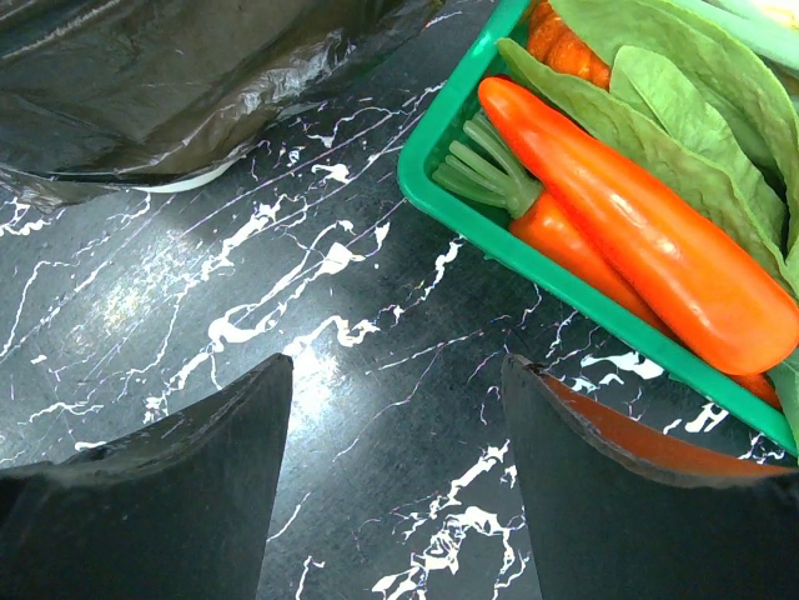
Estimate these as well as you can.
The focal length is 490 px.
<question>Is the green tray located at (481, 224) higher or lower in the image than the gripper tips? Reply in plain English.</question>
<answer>In the image, the green tray located at (481, 224) appears higher than the gripper tips.</answer>
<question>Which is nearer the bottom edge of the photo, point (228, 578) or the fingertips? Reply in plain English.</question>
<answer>Point (228, 578) is nearer the bottom of the photo than the fingertips.</answer>
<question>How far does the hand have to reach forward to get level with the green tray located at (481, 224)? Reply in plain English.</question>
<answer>Ignoring sideways offset, the green tray located at (481, 224) is ahead of the fingertips along the tool axis by 8.6 centimetres.</answer>
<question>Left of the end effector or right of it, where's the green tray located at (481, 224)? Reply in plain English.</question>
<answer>Horizontally, the green tray located at (481, 224) is offset from the gripper to the right.</answer>
